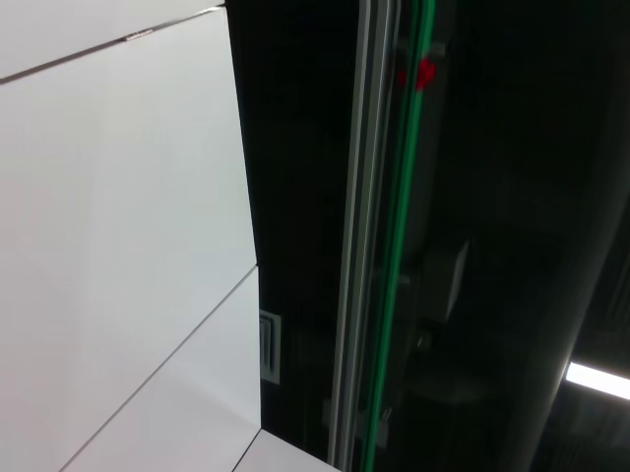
**I'd like to know the distance between pixel [235, 355] and pixel [484, 171]. Use m.**
1.53 m

**I'd like to know the distance between pixel [527, 385] and pixel [511, 265]. Use m.**
0.63 m

**I'd like to know the distance between pixel [510, 186] and pixel [286, 36]. Use m.**
0.98 m

**Say the depth of pixel [318, 360]. Use m.**
2.91 m

**I'd like to know how much farther pixel [510, 186] is than pixel [235, 355] from where the camera is. Use m.**
1.23 m

**Find out if pixel [511, 265] is farther than 4 m from the camera
True or false?**
False

**Of pixel [286, 36] and pixel [527, 385], which one is farther from the camera?**
Pixel [527, 385]

**How far into the scene is pixel [484, 171], counting from the camera? Use m.**
2.24 m

